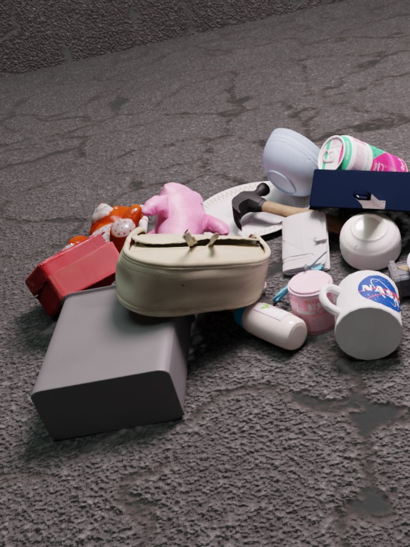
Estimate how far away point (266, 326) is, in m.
1.010
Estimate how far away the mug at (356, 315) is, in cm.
96.9
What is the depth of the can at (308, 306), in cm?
103.2
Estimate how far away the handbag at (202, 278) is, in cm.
101.3
